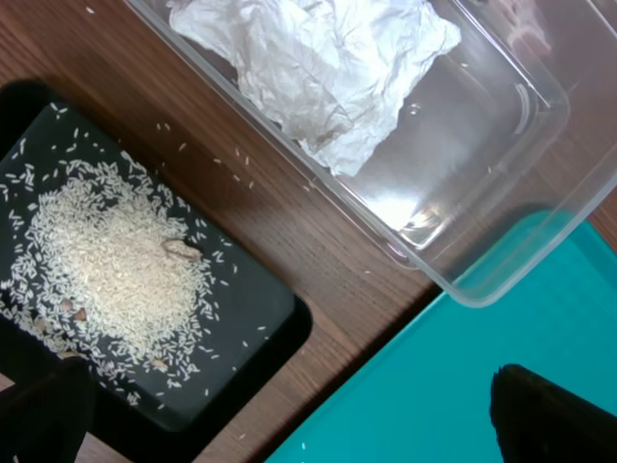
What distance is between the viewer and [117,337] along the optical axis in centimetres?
33.9

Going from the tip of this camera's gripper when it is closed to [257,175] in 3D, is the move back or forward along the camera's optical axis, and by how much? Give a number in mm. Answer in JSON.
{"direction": "forward", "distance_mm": 235}

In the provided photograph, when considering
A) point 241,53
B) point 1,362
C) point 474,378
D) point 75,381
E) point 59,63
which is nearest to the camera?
point 75,381

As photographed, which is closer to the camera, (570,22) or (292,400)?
(570,22)

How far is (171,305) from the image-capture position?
338 millimetres

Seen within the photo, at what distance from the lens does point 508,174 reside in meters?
0.346

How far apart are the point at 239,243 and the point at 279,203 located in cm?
4.6

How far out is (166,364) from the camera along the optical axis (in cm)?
34.8

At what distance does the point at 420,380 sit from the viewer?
0.378m

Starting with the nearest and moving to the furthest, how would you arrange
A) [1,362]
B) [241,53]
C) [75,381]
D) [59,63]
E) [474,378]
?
1. [75,381]
2. [241,53]
3. [59,63]
4. [1,362]
5. [474,378]

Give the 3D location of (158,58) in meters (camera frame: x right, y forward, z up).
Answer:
(-0.112, 0.306, 0.129)

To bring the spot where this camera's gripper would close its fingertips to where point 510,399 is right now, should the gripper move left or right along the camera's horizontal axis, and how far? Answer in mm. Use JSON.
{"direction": "right", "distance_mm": 47}

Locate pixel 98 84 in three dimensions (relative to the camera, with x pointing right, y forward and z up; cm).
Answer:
(-15.7, 30.5, 11.0)

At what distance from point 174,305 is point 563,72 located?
0.346 metres

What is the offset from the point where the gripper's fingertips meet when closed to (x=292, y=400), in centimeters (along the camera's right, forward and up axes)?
(-1.0, 27.4, -11.6)

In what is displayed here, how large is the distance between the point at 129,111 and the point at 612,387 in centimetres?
49.6

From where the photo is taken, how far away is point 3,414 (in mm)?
65

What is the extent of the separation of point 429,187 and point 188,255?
0.668 feet

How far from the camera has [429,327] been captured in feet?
1.209

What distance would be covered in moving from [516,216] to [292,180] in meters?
0.188

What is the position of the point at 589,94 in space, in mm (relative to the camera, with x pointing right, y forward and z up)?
(197, 298, 96)

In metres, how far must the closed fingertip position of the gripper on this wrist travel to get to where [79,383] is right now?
0.046

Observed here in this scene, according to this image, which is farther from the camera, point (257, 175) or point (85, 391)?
point (257, 175)

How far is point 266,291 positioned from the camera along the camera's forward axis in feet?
1.139

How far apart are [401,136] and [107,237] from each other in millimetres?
245

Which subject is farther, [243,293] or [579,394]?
[579,394]

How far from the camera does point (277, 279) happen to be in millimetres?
346
